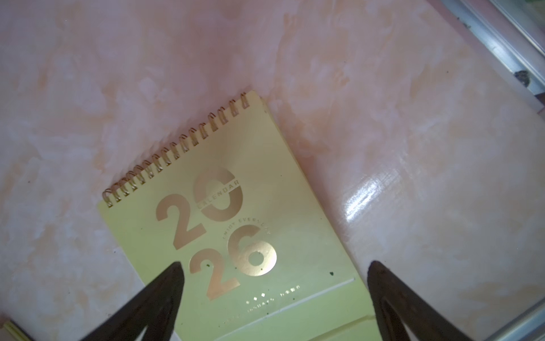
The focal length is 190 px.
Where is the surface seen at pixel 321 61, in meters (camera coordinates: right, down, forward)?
(0.033, -0.066, 0.130)

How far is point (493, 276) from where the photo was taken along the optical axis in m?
0.137

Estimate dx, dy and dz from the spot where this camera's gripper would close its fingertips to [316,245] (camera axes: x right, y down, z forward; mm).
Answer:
(29, 0, 37)

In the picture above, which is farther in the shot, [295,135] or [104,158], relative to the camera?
[104,158]

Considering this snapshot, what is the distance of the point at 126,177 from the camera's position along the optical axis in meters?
0.156

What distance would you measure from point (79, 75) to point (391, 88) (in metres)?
0.234

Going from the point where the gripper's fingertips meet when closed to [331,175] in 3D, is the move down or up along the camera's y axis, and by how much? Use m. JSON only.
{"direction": "up", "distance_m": 0.045}

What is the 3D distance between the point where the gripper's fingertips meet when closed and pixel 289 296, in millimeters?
65

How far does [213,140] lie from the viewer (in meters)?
0.132

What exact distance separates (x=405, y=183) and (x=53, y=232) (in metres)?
0.300

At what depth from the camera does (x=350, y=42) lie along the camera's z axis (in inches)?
4.98

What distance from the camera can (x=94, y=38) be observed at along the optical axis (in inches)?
5.71

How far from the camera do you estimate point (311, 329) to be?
0.152 m

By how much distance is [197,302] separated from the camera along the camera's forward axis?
15.2 centimetres

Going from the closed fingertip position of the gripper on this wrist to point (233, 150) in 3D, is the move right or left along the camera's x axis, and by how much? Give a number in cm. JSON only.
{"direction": "left", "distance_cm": 2.8}

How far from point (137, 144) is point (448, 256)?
250 mm

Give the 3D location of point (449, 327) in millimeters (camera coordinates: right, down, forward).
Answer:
(57, 49, 62)

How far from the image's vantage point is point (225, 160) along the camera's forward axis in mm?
133

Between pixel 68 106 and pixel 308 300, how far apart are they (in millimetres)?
240

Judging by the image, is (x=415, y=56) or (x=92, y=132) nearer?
(x=415, y=56)

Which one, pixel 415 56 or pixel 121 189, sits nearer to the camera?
pixel 415 56

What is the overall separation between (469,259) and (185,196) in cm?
21.1

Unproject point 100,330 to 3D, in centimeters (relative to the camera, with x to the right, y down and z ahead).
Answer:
(-5.5, 4.9, 6.1)

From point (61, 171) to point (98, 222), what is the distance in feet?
0.167

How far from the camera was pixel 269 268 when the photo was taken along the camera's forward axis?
0.141m
